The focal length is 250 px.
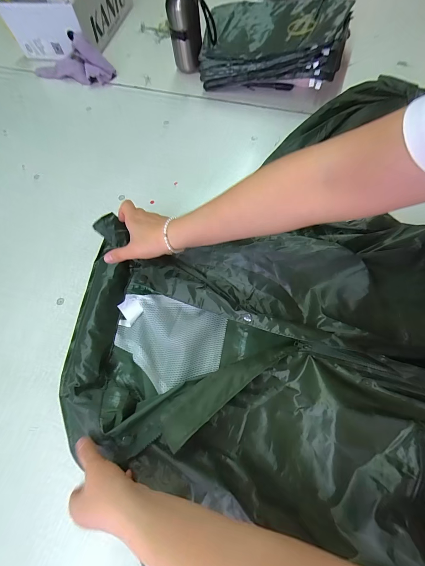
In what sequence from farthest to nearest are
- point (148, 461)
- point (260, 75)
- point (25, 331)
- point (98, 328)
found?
point (260, 75), point (25, 331), point (98, 328), point (148, 461)

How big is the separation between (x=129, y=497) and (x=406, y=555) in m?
0.299

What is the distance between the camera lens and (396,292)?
1.280ft

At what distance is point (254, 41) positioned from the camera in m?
0.616

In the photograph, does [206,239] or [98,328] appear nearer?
[206,239]

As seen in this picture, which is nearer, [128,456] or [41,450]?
[128,456]

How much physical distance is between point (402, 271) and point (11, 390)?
25.26 inches

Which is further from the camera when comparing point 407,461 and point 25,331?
point 25,331

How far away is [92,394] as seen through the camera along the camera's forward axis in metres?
0.351

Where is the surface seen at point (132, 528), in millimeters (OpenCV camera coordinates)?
(-70, 216, 217)

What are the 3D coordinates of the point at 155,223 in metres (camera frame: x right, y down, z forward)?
(-0.083, -0.086, 0.366)

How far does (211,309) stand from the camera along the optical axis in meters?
0.388

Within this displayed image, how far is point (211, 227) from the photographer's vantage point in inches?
12.41

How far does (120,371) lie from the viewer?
0.393 m

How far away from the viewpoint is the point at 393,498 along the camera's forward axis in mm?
290

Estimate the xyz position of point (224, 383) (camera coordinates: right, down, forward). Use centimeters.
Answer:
(1.7, 13.8, 34.1)

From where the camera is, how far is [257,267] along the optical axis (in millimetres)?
392

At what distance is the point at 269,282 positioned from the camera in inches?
15.42

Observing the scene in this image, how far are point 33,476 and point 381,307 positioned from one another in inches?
22.13

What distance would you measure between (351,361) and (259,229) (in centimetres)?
23.0

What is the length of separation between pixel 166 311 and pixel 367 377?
12.23 inches

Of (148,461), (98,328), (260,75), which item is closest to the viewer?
(148,461)

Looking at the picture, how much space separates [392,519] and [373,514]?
24 mm
